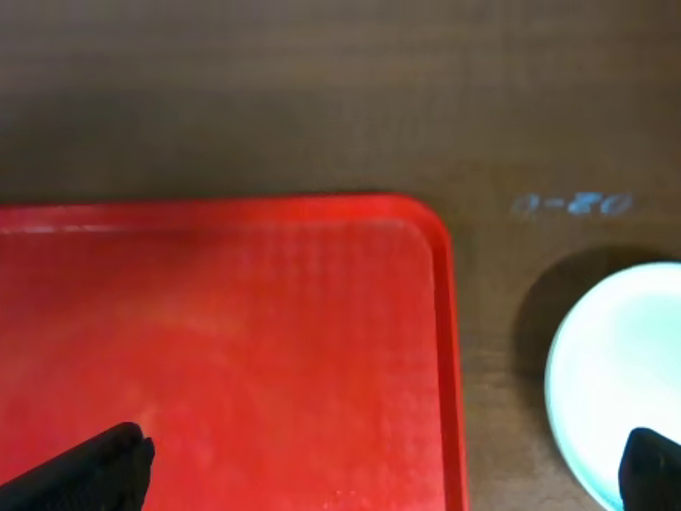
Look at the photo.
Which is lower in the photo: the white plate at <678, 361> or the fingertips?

The fingertips.

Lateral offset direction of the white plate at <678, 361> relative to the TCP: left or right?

right

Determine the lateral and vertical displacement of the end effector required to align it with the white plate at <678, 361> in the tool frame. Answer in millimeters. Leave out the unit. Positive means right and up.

(217, -141)

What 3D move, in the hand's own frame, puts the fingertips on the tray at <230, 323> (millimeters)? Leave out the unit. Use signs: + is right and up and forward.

(-119, -127, 262)

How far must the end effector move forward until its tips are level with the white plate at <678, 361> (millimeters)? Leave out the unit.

233

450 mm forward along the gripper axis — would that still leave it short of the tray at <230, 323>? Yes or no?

No.

